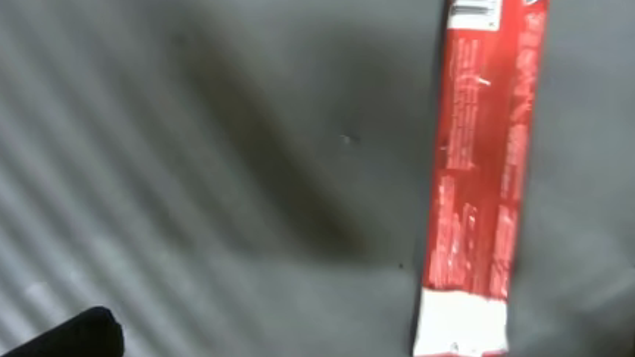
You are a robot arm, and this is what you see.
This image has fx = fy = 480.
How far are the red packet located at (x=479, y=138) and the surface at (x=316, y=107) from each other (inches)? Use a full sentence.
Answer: The actual distance between the red packet located at (x=479, y=138) and the surface at (x=316, y=107) is close to 2.1 inches.
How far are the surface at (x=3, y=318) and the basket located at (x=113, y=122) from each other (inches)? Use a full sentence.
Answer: The actual distance between the surface at (x=3, y=318) and the basket located at (x=113, y=122) is close to 3.3 inches.
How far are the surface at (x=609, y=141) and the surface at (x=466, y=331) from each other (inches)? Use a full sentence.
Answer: The actual distance between the surface at (x=609, y=141) and the surface at (x=466, y=331) is close to 3.1 inches.
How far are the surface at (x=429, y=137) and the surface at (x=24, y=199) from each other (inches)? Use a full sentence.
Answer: The actual distance between the surface at (x=429, y=137) and the surface at (x=24, y=199) is close to 5.4 inches.
